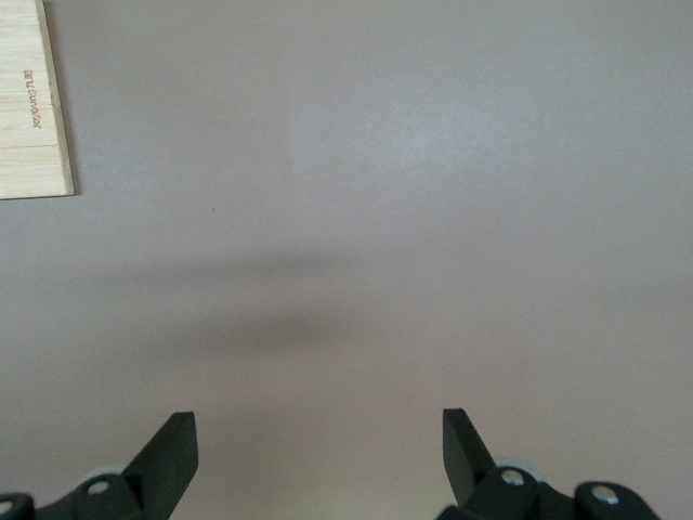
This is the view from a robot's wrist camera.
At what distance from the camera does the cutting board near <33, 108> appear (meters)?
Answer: Roughly 0.522 m from the viewpoint.
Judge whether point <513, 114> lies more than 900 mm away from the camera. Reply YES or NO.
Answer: NO.
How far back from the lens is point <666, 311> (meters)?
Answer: Roughly 0.565 m.
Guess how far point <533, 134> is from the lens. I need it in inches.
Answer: Estimated at 20.8 in.
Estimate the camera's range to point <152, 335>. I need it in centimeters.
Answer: Roughly 58.9 cm.
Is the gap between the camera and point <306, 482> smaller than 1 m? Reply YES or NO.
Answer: YES.
